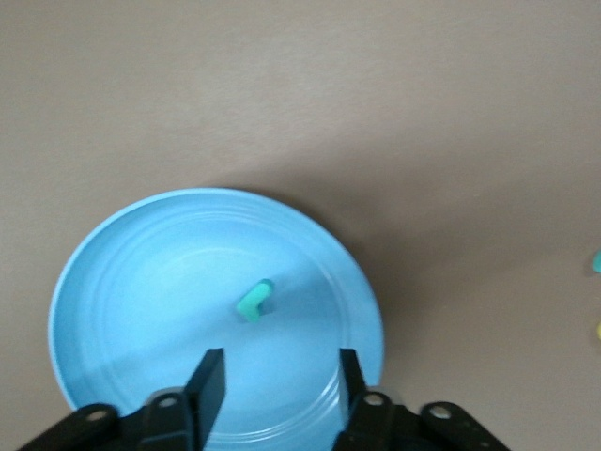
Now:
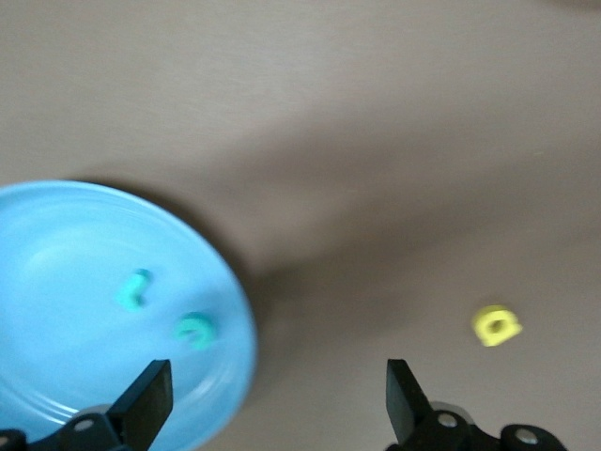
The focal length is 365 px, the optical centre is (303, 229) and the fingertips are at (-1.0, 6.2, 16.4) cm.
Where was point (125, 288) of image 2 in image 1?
[247, 298]
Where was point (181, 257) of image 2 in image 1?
[305, 265]
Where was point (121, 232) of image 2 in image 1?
[246, 240]
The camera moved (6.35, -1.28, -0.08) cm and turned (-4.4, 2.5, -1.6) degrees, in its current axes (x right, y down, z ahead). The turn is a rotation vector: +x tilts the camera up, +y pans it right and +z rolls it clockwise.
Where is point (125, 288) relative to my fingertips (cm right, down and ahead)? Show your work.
Match in image 1: (247, 298)
Lens distortion: small
With the camera's turn undone = (247, 298) rotated by (4.4, -2.5, 1.6) degrees = (230, 268)
Parallax in x = 230 - 125 = 105 px
Pixels from centre = 230 - 303 = -73 px
Depth = (focal length × move right - pixels from centre × move ahead) / parallax = (365 × 6.35 - (-73) × (-0.08)) / 105 = (2317.75 - 5.84) / 105 = 2311.91 / 105 = 22.0 cm
Right of the camera = (x - centre x) × depth / focal length = (125 - 303) × 22.0 / 365 = -10.7 cm
Down from the camera = (y - centre y) × depth / focal length = (288 - 229) × 22.0 / 365 = 3.6 cm
Offset = (right, down, depth) - fingertips = (-10.7, 3.6, 22.0) - (-1.0, 6.2, 16.4) = (-9.7, -2.6, 5.6) cm
Is that point where the fingertips would close? no
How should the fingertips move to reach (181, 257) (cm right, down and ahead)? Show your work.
Match in image 1: (305, 265)
Lens distortion: small
With the camera's turn undone = (305, 265) rotated by (4.4, -2.5, 1.6) degrees = (288, 237)
Parallax in x = 288 - 181 = 107 px
Pixels from centre = 288 - 303 = -15 px
Depth = (focal length × move right - pixels from centre × move ahead) / parallax = (365 × 6.35 - (-15) × (-0.08)) / 107 = (2317.75 - 1.2) / 107 = 2316.55 / 107 = 21.7 cm
Right of the camera = (x - centre x) × depth / focal length = (181 - 303) × 21.7 / 365 = -7.3 cm
Down from the camera = (y - centre y) × depth / focal length = (257 - 229) × 21.7 / 365 = 1.7 cm
Offset = (right, down, depth) - fingertips = (-7.3, 1.7, 21.7) - (-1.0, 6.2, 16.4) = (-6.3, -4.5, 5.3) cm
Is that point where the fingertips would close? no
